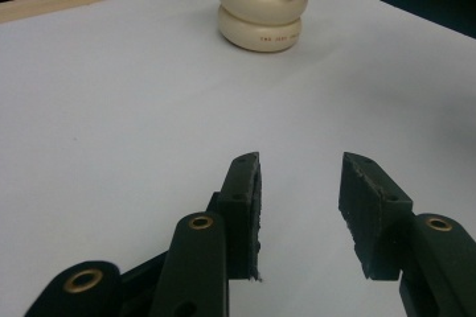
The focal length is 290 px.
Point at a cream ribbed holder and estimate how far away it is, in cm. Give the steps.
Location: (259, 23)
Edge pixels: (218, 25), (300, 25)
Size in pixels = 300 - 218 = 82 px
Physical size ≈ 9.4 cm
Depth = focal length · physical size / size in pixels = 290 · 9.4 / 82 = 33.2 cm
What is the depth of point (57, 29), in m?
0.306
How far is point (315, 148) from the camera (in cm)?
25.3
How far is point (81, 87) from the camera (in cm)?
25.7
